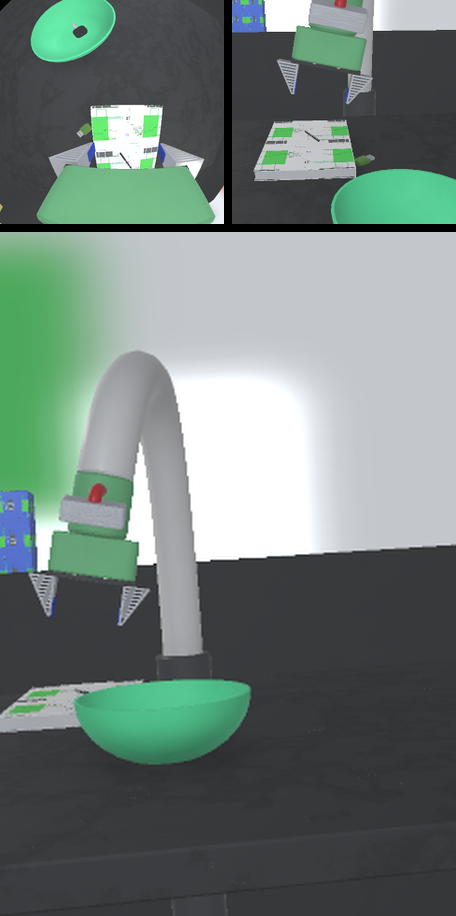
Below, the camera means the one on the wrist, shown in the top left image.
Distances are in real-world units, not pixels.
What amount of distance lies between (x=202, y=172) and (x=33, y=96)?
99.07 inches

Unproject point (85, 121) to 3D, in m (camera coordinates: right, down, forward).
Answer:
(-0.056, 0.018, 0.218)

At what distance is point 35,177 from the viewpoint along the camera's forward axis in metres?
0.236

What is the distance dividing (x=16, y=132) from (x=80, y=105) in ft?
0.687

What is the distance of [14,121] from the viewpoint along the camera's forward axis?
0.667 feet

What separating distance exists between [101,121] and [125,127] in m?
0.049

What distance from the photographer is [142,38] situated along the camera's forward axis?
0.631 ft

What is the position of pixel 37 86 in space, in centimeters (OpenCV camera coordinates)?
(-16.8, -6.2, 19.7)

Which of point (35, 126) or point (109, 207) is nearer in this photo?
point (109, 207)

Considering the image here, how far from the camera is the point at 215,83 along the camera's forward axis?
0.219 meters

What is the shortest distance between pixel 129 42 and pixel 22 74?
0.258 metres

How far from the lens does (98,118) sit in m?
0.203

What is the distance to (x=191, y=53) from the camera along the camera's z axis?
0.659 ft

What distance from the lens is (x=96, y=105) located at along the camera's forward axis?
21.4cm

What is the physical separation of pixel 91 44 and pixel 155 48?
0.450ft

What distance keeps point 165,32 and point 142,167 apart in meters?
0.349

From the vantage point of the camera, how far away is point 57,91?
203 millimetres

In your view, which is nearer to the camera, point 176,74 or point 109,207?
point 109,207

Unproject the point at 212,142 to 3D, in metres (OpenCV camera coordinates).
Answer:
(0.382, 0.104, 0.262)

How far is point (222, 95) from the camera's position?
229 millimetres
